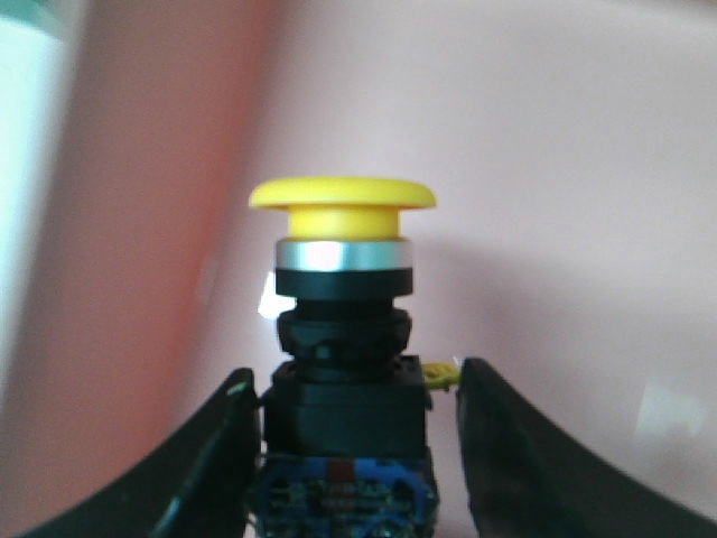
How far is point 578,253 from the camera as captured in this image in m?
0.219

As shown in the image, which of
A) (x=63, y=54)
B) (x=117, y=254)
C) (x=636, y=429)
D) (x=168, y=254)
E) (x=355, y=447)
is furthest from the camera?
(x=636, y=429)

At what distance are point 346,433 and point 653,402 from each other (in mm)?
167

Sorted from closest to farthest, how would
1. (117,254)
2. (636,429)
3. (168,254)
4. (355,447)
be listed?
(355,447), (117,254), (168,254), (636,429)

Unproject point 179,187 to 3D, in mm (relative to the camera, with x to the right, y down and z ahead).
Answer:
(-57, -22, 180)

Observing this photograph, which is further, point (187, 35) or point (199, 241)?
point (199, 241)

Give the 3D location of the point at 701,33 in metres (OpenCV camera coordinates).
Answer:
(0.138, -0.088, 0.220)

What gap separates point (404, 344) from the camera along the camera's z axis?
10.5cm

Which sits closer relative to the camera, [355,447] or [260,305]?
[355,447]

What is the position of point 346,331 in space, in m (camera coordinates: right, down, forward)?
(-0.001, 0.013, 0.097)

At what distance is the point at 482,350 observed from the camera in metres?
0.219

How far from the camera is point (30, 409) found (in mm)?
140

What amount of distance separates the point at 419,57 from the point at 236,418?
0.595ft

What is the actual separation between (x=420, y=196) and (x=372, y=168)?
12.8cm

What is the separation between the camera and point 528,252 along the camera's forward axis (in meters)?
0.220

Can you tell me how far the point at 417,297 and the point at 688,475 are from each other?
12.1 centimetres

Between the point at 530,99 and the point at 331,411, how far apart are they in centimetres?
17.5

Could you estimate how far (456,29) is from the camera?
0.229m

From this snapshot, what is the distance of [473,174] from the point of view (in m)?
0.225

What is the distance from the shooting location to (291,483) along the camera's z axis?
93 mm

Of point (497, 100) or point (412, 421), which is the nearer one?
point (412, 421)

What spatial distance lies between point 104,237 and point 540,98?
0.562ft

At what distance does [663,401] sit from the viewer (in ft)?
0.697
